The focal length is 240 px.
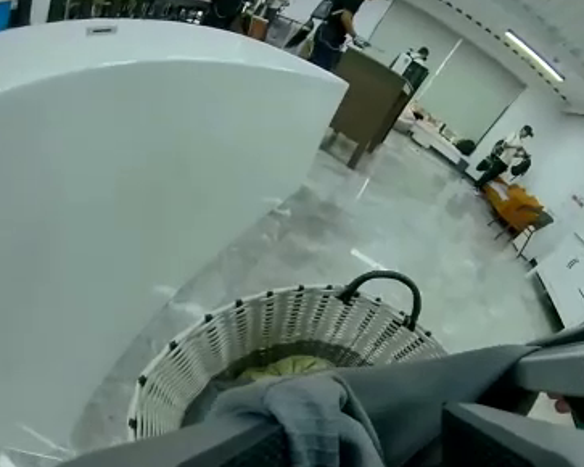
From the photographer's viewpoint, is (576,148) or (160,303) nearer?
(160,303)

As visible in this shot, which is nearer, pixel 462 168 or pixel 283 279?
pixel 283 279

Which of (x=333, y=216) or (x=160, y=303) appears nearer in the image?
(x=160, y=303)

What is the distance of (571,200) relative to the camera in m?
1.823

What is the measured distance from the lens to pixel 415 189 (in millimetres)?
2205

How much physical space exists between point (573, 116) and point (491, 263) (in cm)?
440.6

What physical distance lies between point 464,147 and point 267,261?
18.241 feet

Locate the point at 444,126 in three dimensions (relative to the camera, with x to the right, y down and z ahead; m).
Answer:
(3.066, -2.489, 4.501)

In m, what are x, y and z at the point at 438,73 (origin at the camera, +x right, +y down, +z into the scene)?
(2.637, -3.446, 4.091)

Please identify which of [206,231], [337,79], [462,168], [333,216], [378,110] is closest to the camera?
[206,231]

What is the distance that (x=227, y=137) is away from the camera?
0.568 metres

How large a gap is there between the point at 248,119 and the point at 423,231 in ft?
4.651

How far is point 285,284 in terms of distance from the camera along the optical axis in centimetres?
83.4

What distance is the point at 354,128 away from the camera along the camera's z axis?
171.3 centimetres

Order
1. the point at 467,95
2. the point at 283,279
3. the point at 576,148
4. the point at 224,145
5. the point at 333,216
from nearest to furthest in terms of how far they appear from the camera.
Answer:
the point at 224,145 < the point at 283,279 < the point at 333,216 < the point at 576,148 < the point at 467,95

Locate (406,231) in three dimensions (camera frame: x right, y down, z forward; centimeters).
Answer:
(71.2, -3.5, 144.2)

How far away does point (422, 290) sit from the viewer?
1035mm

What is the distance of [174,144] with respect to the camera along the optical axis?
43.7 centimetres

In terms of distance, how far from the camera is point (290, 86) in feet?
2.153

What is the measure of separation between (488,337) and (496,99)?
17.489 ft

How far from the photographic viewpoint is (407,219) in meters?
1.589

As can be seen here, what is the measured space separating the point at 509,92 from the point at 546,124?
1052 mm

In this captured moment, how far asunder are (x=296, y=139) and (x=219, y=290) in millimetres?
586
